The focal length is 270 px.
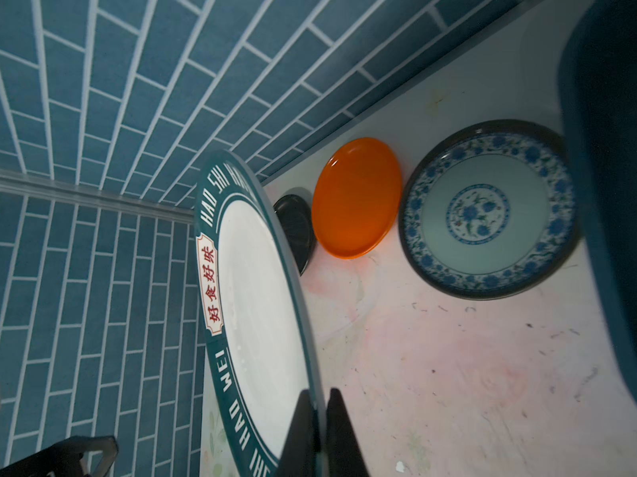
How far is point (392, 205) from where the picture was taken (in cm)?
31.6

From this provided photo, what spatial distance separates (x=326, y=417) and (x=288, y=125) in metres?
0.431

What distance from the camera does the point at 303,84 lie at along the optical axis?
1.197ft

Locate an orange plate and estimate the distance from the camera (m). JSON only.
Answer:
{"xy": [356, 198], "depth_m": 0.367}

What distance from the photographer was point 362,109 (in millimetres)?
417

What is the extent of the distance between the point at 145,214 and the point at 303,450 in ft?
2.626

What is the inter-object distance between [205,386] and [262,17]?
0.721 meters

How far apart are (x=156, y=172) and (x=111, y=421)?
0.531 metres

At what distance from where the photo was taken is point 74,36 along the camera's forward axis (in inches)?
11.57

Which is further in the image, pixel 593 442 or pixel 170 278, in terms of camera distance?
pixel 170 278

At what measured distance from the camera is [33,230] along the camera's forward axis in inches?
22.44

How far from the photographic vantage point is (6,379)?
50.1 cm

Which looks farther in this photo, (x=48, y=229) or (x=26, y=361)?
(x=48, y=229)

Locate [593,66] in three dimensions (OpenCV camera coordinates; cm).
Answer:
(17.3, -10.2, 17.4)

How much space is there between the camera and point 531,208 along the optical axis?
226 millimetres

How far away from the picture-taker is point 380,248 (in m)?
0.335

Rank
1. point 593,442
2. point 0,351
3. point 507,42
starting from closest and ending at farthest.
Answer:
1. point 593,442
2. point 507,42
3. point 0,351

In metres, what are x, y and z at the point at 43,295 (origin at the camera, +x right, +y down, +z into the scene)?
(-0.580, 0.112, 0.558)

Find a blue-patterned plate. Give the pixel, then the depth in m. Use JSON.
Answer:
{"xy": [487, 210], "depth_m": 0.250}
